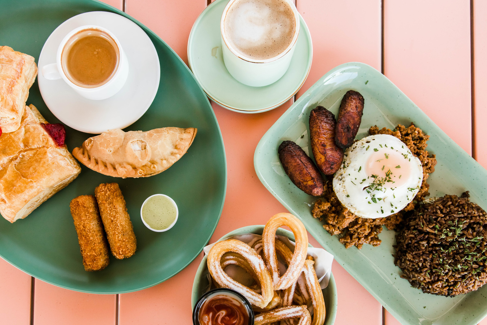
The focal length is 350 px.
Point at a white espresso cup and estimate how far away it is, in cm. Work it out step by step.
Location: (92, 91)
Edges: (43, 66), (125, 77)
Size in the image = √((125 - 43)² + (77 - 66)²) = 83 px
Actual size ≈ 7.9 cm
Depth = focal length × actual size / size in the image = 350 × 7.9 / 83 = 33.3 cm
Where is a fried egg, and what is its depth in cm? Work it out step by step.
Location: (378, 177)
Edges: (339, 199), (414, 155)
Size in the image = √((414 - 339)² + (199 - 155)²) = 87 px
Actual size ≈ 9.1 cm
Depth = focal length × actual size / size in the image = 350 × 9.1 / 87 = 36.6 cm
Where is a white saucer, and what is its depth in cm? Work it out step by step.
Location: (118, 102)
Edges: (60, 120), (146, 34)
Size in the image = √((146 - 60)² + (120 - 34)²) = 122 px
Actual size ≈ 12.4 cm
Depth = focal length × actual size / size in the image = 350 × 12.4 / 122 = 35.6 cm
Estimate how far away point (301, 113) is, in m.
0.399
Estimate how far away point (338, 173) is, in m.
0.389
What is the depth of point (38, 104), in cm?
38.1
